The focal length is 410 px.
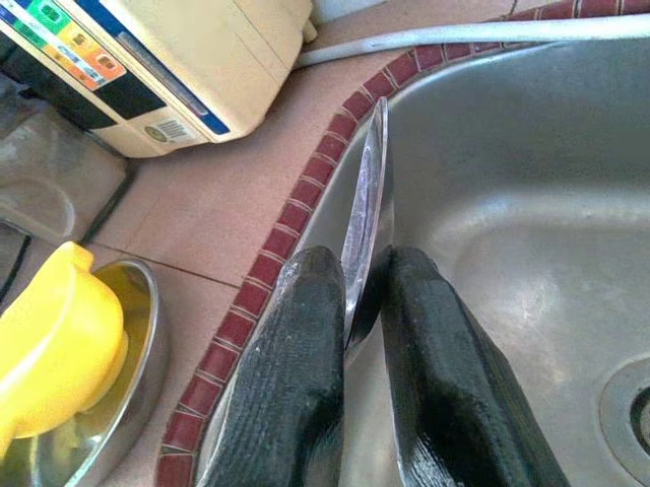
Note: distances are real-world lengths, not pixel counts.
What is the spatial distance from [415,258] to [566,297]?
266 millimetres

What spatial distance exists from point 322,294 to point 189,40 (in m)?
0.245

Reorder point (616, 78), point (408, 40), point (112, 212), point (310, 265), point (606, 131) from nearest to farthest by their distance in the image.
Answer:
point (310, 265), point (616, 78), point (606, 131), point (408, 40), point (112, 212)

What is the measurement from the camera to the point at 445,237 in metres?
0.351

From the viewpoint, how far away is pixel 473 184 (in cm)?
32.6

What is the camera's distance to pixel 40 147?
0.372 meters

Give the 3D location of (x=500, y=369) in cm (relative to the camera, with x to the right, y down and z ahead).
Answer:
(2.6, 2.0, 6.1)

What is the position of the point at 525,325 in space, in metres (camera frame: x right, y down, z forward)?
(0.147, 0.065, 0.301)

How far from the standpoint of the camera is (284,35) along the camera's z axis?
1.027 feet

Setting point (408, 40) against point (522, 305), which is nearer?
point (408, 40)

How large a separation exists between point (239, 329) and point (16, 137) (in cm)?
29.0

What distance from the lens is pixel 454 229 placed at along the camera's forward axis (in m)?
0.348

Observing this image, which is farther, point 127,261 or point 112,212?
point 112,212

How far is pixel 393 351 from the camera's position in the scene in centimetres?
7.3

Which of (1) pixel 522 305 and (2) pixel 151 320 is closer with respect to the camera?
(2) pixel 151 320

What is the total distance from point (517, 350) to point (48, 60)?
40.3cm

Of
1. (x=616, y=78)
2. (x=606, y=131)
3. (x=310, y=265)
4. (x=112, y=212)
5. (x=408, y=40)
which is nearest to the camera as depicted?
(x=310, y=265)

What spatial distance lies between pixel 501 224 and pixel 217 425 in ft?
0.848

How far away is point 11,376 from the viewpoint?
0.215m

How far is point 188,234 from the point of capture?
315 mm

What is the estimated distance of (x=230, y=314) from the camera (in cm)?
24.3

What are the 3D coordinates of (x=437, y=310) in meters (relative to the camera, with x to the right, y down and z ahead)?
(0.018, 0.012, 0.068)

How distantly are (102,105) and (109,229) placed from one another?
13.0cm
